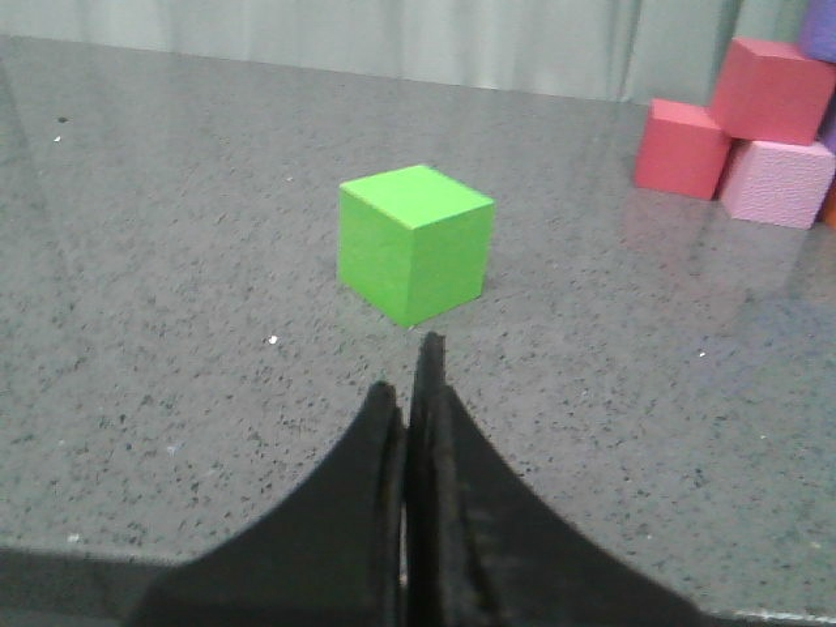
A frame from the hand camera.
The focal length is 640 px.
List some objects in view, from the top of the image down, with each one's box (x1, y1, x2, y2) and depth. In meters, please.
pink cube: [708, 38, 836, 145], 0.463 m
red cube: [634, 99, 730, 200], 0.514 m
pink cube: [720, 141, 836, 229], 0.484 m
green cube: [338, 165, 494, 327], 0.310 m

